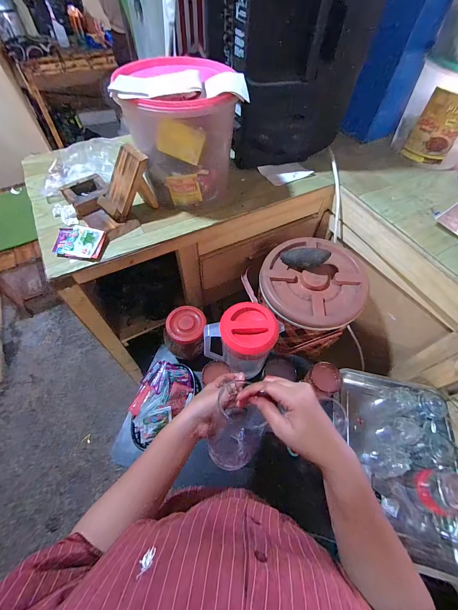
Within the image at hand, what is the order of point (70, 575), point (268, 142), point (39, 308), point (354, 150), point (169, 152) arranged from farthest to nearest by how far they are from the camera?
point (39, 308), point (354, 150), point (268, 142), point (169, 152), point (70, 575)

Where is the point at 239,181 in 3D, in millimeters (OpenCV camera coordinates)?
(32, -363, 759)

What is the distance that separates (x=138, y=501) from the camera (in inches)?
13.70

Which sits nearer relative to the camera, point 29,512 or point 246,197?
point 246,197

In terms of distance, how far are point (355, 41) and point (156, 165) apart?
1.669ft

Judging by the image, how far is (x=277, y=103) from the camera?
2.064 ft

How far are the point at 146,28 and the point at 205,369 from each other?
1.291 m

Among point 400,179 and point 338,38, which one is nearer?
point 338,38

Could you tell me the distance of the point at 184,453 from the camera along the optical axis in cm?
38.3

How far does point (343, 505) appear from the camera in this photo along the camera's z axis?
288 millimetres

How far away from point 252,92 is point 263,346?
0.594 meters

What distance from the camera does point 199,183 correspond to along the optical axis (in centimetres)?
60.7

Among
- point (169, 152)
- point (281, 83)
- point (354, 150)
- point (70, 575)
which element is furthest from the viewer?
point (354, 150)

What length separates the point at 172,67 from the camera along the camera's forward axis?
56.0 cm

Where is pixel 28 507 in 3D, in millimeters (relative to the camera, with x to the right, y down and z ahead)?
(-915, 925, 1177)

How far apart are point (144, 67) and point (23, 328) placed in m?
1.680

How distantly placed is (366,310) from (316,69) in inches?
26.17

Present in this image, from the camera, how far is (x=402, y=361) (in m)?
0.818

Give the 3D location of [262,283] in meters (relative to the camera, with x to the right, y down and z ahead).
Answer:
(0.088, -0.057, 0.667)

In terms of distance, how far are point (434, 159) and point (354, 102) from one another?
299mm

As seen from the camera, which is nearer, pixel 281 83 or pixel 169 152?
pixel 169 152

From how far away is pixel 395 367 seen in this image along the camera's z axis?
84.1 cm

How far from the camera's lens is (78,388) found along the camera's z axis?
1431mm
